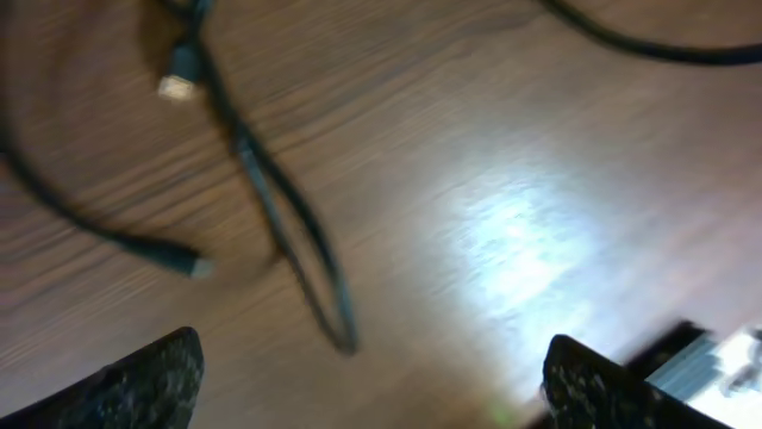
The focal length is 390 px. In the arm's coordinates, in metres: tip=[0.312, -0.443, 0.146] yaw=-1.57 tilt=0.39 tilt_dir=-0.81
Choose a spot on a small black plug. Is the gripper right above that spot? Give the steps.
Small black plug: at (181, 79)
Where the gripper would land: (308, 225)
Offset right in the image ≈ -0.065 m
Offset up in the image ≈ 0.082 m
Image right, in the arm's axes = (cos(yaw), sin(yaw)) = (cos(-1.57), sin(-1.57)) = (0.001, -1.000)
Image up, in the arm's axes = (-sin(yaw), cos(yaw)) = (1.000, 0.001)
Move = offset right * image right + offset up * image up = -0.065 * (0.001, -1.000) + 0.082 * (1.000, 0.001) = (0.082, 0.065) m
Goal = tip + move = (0.312, -0.443) + (0.082, 0.065) = (0.394, -0.378) m
Length of the move = sqrt(0.082^2 + 0.065^2) = 0.105 m
Lined up (within 0.02 m)? 0.105 >= 0.02, so no
